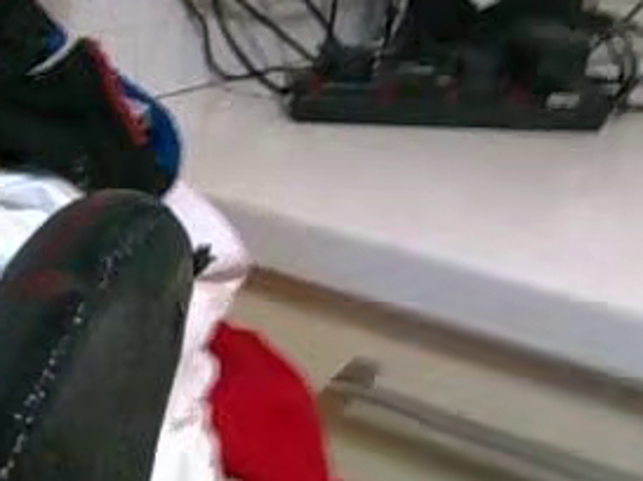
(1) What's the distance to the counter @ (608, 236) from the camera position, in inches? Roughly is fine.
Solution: That's 21 in.
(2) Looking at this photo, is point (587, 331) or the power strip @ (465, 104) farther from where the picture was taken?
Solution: That's the power strip @ (465, 104).
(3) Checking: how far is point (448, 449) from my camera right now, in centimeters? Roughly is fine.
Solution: The camera is 51 cm from point (448, 449).
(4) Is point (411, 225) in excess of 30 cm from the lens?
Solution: yes
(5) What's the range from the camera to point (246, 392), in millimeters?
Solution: Looks like 324 mm.
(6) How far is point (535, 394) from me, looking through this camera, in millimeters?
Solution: Estimated at 486 mm.
